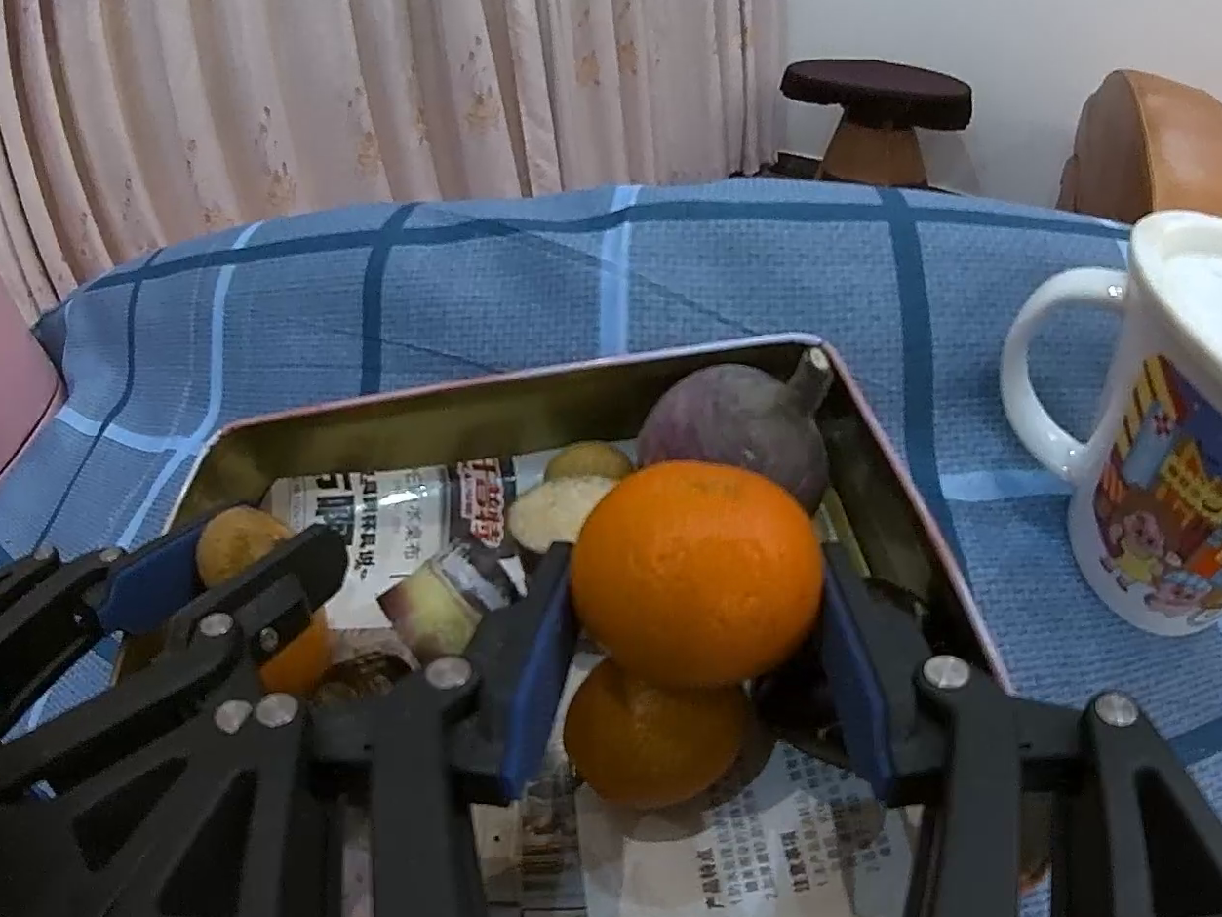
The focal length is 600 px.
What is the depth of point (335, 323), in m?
0.222
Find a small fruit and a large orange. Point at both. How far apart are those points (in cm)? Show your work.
Small fruit: pixel (645, 743), depth ≈ 10.0 cm
Large orange: pixel (698, 563), depth ≈ 9.4 cm
Offset across the image ≈ 3.9 cm
Depth offset = 10.0 − 9.4 = 0.6 cm
Total distance = √(offset across the image² + depth offset²) = √(3.9² + 0.6²) = 3.9 cm
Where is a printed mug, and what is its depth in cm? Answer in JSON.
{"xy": [1164, 528], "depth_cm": 11.1}
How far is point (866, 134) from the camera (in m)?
1.689
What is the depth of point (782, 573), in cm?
9.6
